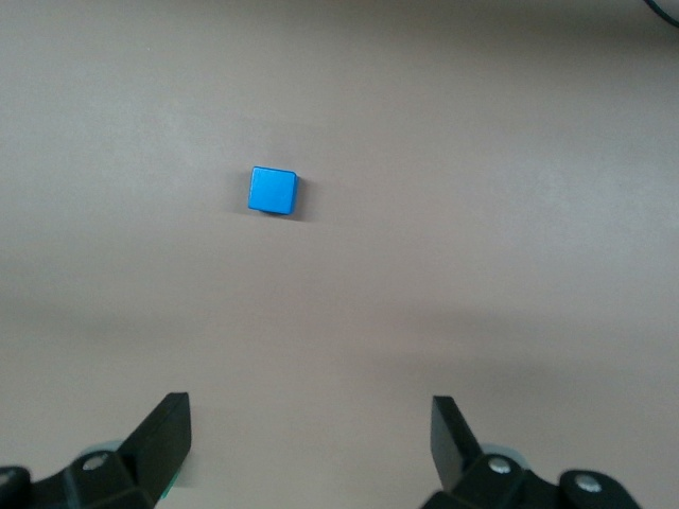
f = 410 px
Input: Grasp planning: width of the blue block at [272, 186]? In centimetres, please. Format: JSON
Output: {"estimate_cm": 5.1}
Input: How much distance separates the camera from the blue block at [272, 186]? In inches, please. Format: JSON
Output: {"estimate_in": 18.7}
